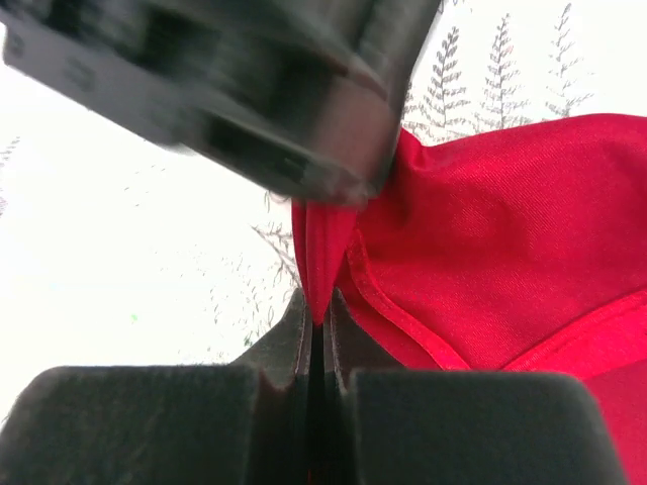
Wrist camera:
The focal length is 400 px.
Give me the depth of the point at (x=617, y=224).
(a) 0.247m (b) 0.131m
(b) 0.131m
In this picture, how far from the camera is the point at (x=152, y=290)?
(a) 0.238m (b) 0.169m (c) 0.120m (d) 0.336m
(b) 0.169m
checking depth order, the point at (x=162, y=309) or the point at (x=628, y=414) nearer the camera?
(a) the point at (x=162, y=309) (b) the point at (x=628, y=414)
(b) the point at (x=628, y=414)
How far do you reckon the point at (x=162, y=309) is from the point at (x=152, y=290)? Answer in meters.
0.009m
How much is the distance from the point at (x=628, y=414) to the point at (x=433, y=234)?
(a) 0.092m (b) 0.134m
(a) 0.092m
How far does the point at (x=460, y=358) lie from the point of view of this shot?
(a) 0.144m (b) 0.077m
(a) 0.144m
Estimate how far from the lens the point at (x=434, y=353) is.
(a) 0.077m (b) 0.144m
(b) 0.144m
